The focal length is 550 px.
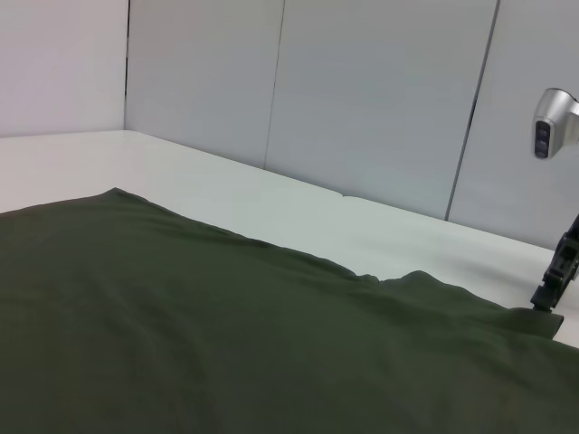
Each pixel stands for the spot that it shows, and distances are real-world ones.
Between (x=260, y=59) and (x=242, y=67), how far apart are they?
0.04 meters

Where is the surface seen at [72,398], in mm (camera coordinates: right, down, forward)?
(-146, 123, 386)

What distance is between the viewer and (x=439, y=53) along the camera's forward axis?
0.92 m

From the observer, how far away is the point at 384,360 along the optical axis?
1.598 feet

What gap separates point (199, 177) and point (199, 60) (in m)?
0.31

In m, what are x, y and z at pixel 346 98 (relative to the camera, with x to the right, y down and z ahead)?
(0.116, -0.228, 1.023)

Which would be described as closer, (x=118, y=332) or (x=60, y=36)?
(x=118, y=332)

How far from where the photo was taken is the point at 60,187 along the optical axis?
82.9 cm

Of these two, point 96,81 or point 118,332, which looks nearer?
point 118,332

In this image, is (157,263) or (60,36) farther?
(60,36)

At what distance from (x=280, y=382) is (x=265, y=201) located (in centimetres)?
51.9

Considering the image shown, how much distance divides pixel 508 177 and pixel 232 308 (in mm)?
579

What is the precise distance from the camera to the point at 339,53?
101.0 centimetres

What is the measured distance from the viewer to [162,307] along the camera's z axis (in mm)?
523

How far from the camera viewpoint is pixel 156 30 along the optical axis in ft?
3.93

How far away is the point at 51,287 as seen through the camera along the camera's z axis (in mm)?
532

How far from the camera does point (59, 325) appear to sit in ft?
1.54

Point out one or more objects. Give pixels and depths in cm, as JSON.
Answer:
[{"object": "tabletop", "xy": [270, 203], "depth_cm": 91.5}, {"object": "fabric", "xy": [226, 334], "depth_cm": 49.2}]
